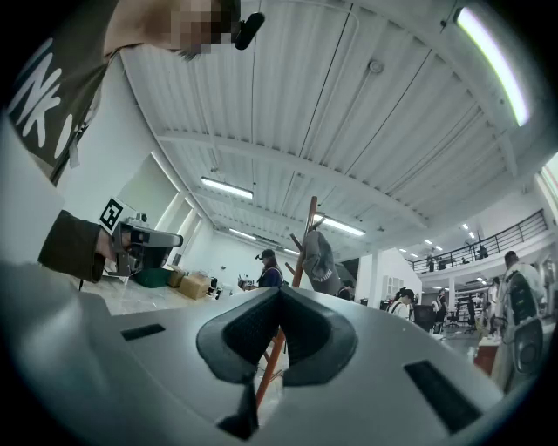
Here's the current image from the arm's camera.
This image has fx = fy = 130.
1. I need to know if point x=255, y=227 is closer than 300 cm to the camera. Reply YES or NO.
NO
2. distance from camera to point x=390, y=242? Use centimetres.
282.4 cm
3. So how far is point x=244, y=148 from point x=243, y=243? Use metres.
3.897 m
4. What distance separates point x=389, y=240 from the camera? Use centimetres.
286.9 cm
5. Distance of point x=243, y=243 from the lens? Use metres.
5.007 m
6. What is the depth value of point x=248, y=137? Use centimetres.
170.0 cm
